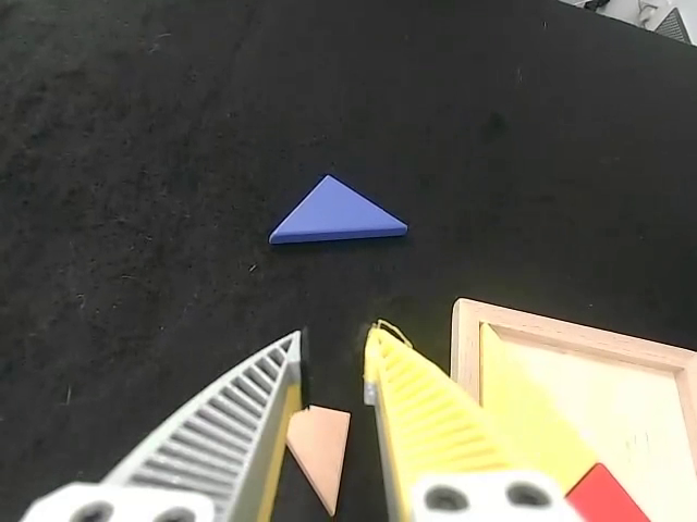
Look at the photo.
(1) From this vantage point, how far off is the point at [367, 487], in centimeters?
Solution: 18
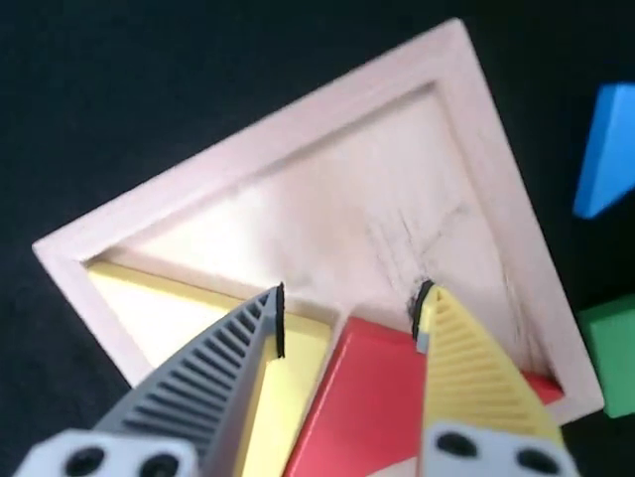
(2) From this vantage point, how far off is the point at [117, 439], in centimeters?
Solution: 7
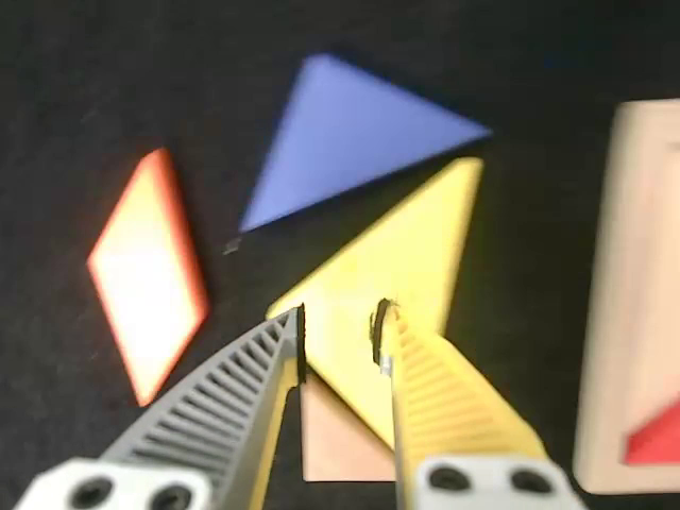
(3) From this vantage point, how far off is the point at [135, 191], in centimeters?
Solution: 13
